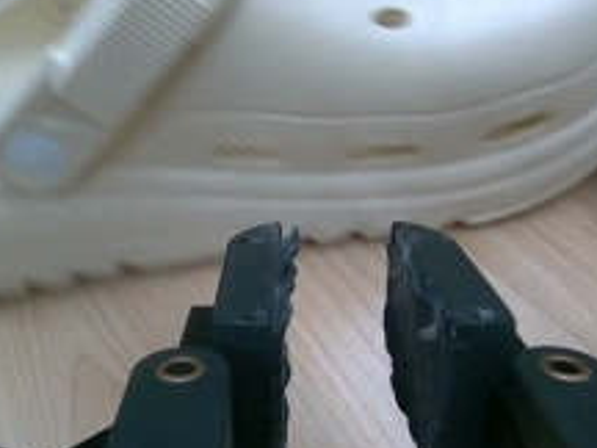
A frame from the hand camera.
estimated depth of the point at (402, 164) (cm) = 17
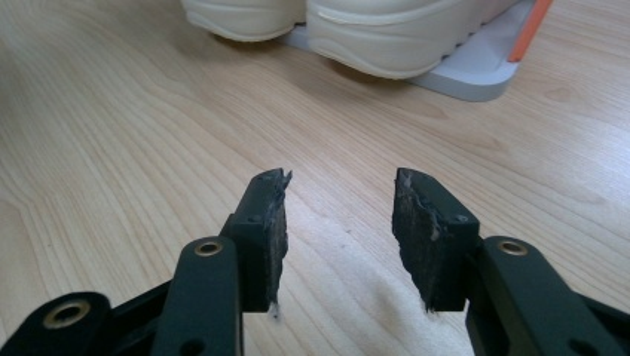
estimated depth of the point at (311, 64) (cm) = 23
